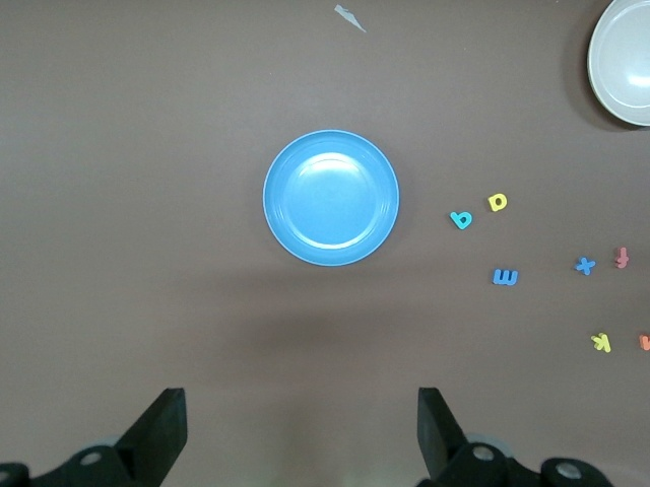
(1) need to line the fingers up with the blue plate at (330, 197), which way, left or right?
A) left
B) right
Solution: B
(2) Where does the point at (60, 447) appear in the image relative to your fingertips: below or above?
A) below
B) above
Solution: A
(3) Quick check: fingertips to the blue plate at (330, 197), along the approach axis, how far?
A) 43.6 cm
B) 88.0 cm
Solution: A
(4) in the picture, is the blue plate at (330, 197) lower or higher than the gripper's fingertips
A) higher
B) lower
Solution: A
